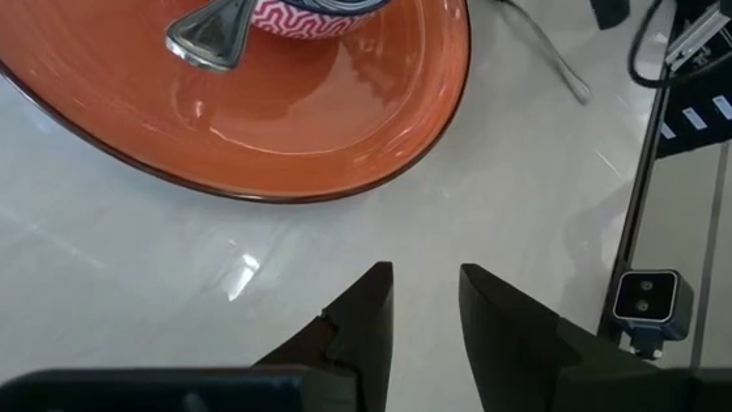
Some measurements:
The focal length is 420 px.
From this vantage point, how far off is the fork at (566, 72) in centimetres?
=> 38.2 centimetres or so.
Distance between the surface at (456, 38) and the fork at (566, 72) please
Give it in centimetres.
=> About 16.3 centimetres apart.
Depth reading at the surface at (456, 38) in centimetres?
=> It's roughly 27.9 centimetres from the lens.
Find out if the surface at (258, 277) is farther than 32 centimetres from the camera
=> no
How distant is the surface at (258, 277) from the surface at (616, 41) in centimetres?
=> Roughly 43.9 centimetres in a straight line.
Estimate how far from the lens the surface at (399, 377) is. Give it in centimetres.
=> It's about 24.5 centimetres away.
